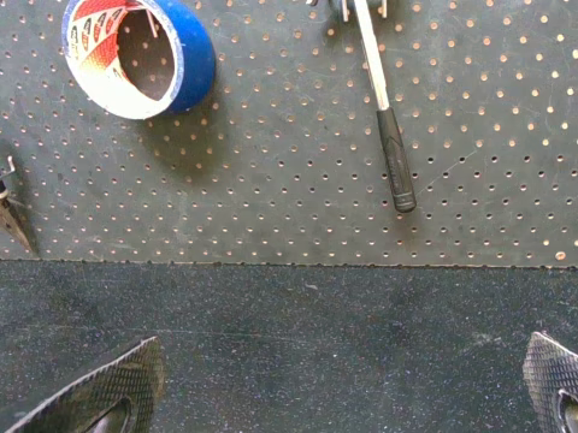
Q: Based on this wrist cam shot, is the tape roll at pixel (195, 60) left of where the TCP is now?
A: yes
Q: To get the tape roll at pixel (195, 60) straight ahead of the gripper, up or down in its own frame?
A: up
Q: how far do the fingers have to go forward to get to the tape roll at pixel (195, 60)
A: 24.1 cm
